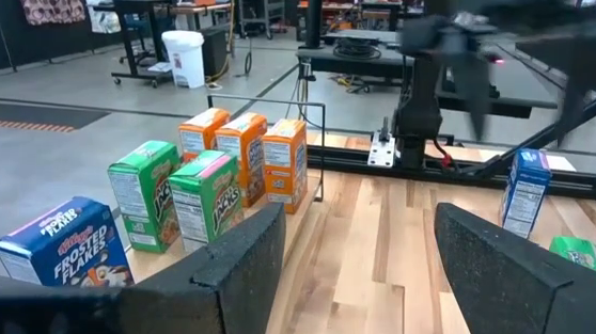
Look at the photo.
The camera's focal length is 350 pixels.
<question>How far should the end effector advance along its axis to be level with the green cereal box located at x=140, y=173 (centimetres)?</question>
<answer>It's 25.5 centimetres.</answer>
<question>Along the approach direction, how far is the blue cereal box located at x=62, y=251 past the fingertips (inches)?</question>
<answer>Close to 5.7 inches.</answer>
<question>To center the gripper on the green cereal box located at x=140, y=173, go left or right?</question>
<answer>For the green cereal box located at x=140, y=173, it's left.</answer>
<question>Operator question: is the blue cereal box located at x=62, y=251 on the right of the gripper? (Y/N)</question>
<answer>N.</answer>
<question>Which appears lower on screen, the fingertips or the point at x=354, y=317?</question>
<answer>In the image, the point at x=354, y=317 appears lower than the fingertips.</answer>
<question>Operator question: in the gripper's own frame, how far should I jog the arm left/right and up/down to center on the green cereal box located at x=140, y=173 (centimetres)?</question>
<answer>To center the green cereal box located at x=140, y=173 on the tool axis, the gripper moves 22.1 centimetres left and 9.2 centimetres down.</answer>
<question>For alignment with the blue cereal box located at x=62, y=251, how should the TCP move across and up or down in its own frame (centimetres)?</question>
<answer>The in-plane displacement from the gripper axis to the blue cereal box located at x=62, y=251 amounts to 23.3 centimetres left and 11.6 centimetres down.</answer>
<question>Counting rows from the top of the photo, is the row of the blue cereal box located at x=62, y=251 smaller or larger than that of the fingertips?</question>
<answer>The row number is larger for the blue cereal box located at x=62, y=251.</answer>
